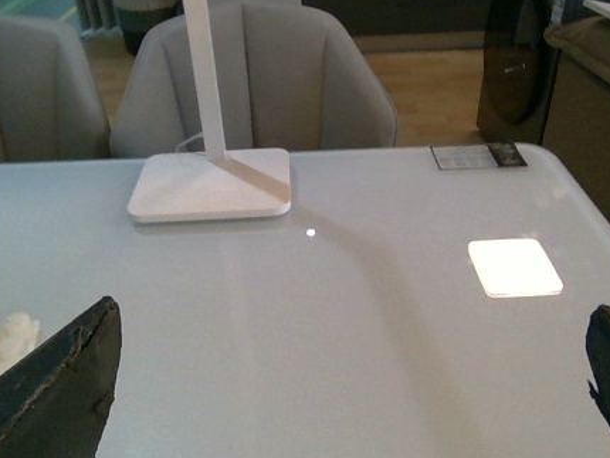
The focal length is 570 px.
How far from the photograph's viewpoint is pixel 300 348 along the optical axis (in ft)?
1.876

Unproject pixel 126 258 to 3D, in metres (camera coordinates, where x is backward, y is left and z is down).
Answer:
(-0.693, 0.217, 0.036)

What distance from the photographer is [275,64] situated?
1.040 meters

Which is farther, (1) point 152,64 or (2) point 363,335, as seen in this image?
(1) point 152,64

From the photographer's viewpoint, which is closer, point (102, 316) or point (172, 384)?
point (102, 316)

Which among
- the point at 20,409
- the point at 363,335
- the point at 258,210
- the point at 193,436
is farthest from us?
the point at 258,210

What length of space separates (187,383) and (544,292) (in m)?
0.393

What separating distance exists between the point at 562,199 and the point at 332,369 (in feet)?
1.437

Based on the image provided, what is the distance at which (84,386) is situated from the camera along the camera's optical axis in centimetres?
8.6

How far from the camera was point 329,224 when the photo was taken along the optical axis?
0.743m

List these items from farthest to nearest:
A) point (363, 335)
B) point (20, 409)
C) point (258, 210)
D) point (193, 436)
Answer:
point (258, 210) > point (363, 335) > point (193, 436) > point (20, 409)

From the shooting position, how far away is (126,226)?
2.461 ft

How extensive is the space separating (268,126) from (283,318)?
1.850ft

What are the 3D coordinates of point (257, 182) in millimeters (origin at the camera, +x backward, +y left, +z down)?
(-792, 67, -66)

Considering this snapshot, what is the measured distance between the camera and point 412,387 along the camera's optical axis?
53.0 cm

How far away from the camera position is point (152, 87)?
94.6cm

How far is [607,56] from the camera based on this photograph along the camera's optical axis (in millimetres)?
1462

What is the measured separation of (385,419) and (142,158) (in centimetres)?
61.8

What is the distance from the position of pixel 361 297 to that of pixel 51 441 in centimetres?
56.0

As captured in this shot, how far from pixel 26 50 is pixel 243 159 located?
0.487 metres

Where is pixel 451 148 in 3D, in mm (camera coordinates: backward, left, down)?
(-898, -235, -130)

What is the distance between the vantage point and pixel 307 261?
0.682 m

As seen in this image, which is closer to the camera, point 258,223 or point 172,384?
point 172,384
